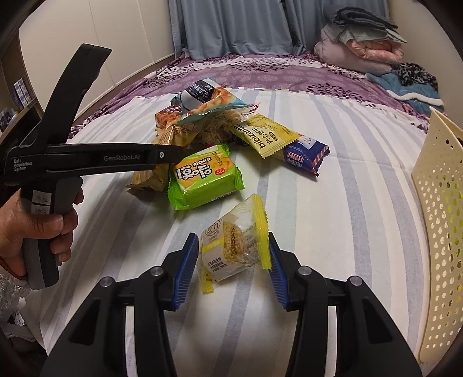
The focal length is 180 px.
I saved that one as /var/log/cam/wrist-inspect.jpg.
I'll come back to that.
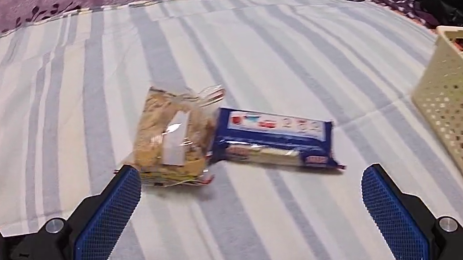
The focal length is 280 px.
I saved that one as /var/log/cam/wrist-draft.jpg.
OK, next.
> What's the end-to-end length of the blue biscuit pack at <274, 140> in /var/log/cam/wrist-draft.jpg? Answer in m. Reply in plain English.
Best guess, 0.105 metres.
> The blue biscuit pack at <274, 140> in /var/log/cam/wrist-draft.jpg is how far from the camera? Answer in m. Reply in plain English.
0.229 metres.
